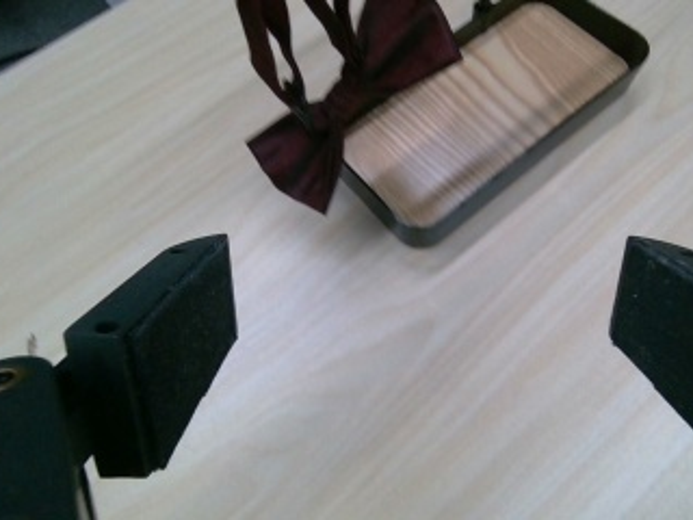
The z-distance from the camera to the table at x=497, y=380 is 24.6 centimetres.
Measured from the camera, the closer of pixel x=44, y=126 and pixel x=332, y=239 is pixel x=332, y=239.
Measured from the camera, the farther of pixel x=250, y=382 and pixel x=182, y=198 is pixel x=182, y=198.
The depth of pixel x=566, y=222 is 27.2 centimetres.
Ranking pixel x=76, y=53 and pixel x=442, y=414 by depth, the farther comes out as pixel x=76, y=53.
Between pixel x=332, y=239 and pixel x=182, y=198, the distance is 10.5 centimetres.
